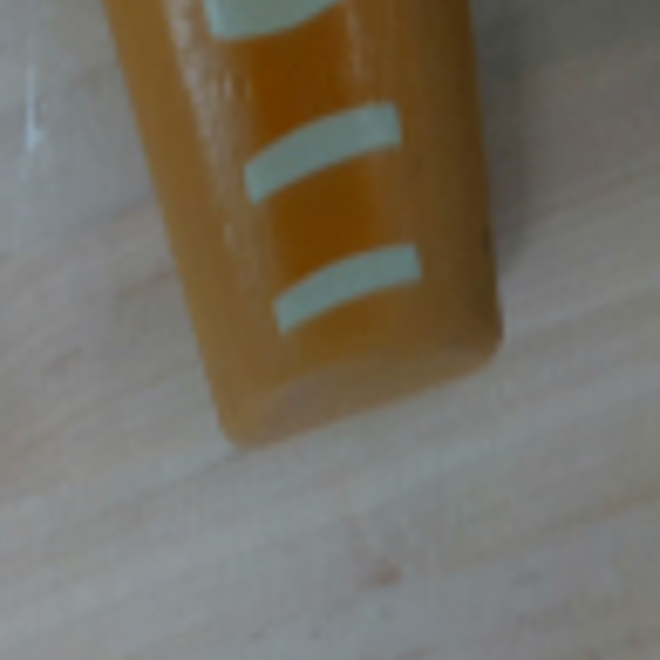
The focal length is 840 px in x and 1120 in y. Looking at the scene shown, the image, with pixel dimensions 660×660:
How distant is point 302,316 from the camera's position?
0.380ft

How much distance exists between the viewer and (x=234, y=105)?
0.109 m

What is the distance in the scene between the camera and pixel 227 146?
0.111 meters

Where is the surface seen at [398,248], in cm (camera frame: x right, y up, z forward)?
(0.9, 0.8, 11.4)

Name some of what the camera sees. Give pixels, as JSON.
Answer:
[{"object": "bread", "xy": [302, 180]}]

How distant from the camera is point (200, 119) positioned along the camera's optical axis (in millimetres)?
111

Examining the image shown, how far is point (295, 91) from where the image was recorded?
0.352 ft

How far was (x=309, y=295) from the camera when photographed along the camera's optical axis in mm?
115

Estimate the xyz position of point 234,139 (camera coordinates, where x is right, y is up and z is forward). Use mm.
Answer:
(-12, 19, 110)

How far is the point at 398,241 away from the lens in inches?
4.48

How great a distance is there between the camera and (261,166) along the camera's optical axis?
11.1 cm
